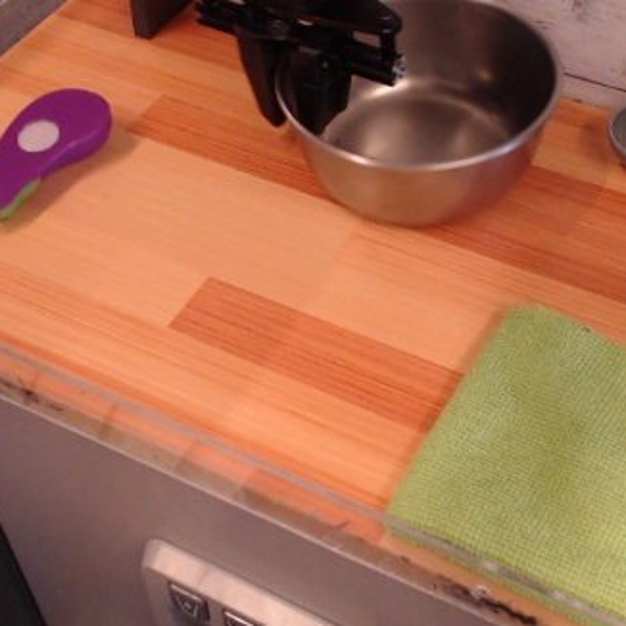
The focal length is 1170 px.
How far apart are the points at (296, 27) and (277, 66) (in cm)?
2.4
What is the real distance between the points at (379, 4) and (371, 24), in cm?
1.4
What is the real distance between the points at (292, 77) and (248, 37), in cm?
4.0
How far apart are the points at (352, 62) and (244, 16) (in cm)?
5.2
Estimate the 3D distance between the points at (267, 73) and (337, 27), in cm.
4.3
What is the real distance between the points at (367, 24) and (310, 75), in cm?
3.8
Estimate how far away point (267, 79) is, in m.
0.51
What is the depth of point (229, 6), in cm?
50.8
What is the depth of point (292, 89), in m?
0.53
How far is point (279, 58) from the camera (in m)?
0.52
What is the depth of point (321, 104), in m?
0.50
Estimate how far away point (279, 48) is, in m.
0.50
